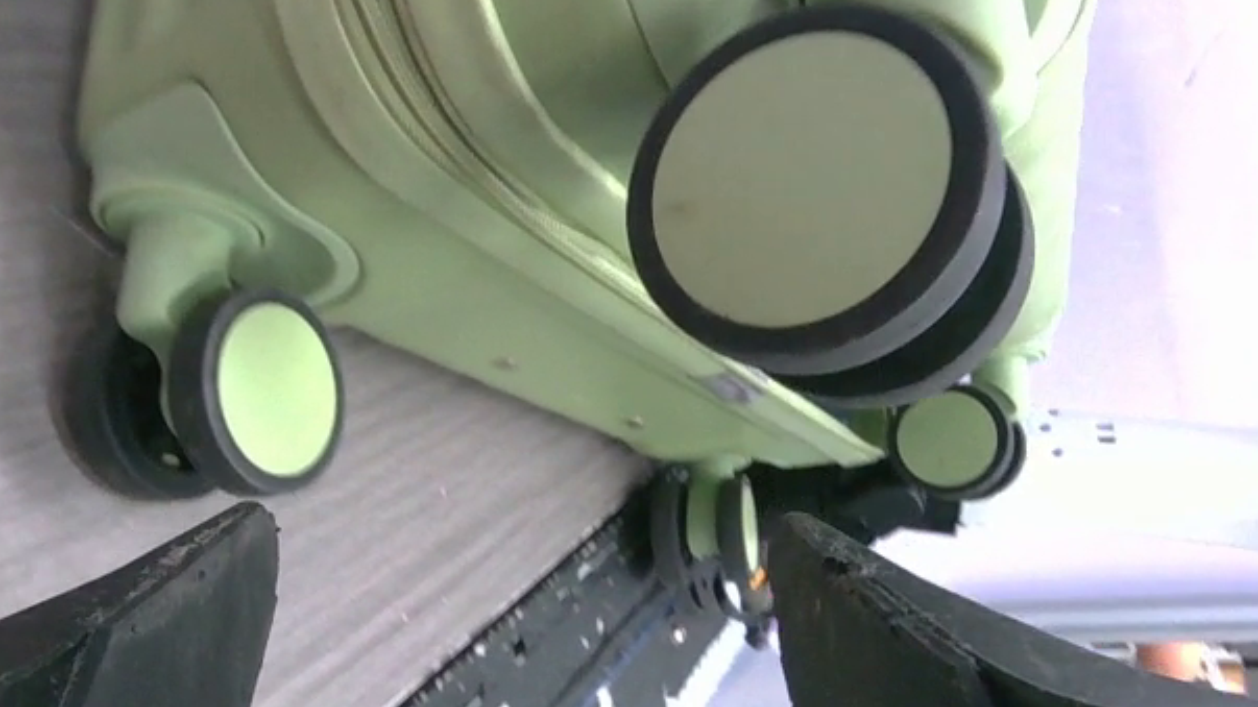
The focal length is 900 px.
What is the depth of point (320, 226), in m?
0.224
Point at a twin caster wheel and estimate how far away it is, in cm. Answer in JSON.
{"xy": [224, 420], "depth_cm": 21.6}
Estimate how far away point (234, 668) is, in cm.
12.6
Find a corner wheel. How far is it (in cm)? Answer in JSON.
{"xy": [818, 169], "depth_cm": 12.9}
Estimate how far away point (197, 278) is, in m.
0.227
